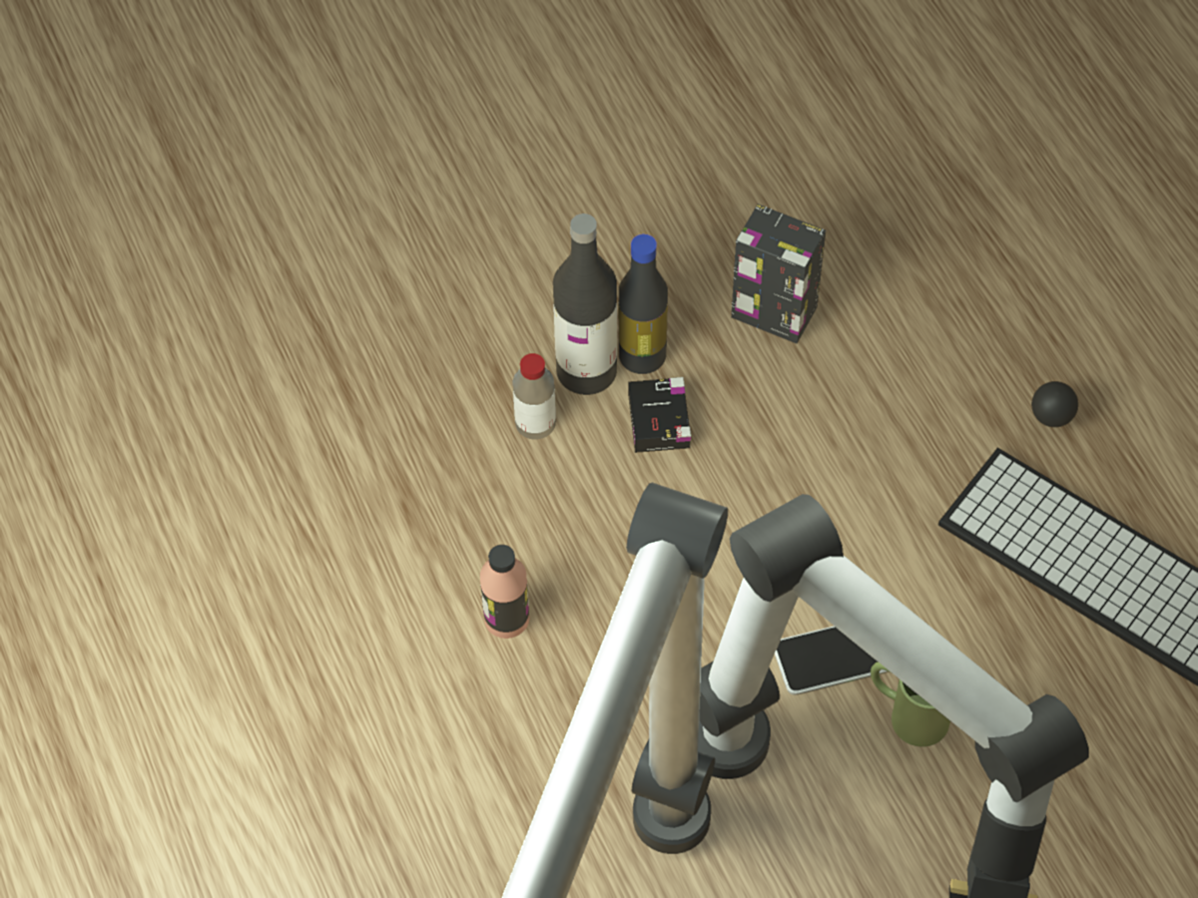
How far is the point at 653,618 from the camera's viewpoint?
7.203 ft

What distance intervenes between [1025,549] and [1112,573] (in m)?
0.104

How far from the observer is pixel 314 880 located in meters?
2.793

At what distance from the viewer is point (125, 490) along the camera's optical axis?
3059mm

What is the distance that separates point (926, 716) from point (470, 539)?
23.26 inches

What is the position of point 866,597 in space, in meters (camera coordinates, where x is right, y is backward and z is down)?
(0.250, -2.363, 0.139)

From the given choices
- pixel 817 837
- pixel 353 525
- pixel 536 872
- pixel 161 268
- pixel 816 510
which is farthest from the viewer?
pixel 161 268

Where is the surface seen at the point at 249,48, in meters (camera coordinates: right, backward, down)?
(-0.474, -3.425, -0.543)

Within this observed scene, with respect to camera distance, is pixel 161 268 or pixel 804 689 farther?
pixel 161 268

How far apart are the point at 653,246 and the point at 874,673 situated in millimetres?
558

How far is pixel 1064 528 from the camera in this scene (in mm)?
3002

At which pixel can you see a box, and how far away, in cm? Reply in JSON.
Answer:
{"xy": [777, 273], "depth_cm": 306.1}

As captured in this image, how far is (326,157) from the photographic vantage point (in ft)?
10.911

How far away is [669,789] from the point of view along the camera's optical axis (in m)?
2.697

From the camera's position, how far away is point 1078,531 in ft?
9.852

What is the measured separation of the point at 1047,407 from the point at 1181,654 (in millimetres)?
345

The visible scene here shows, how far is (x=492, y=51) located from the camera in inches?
134.59
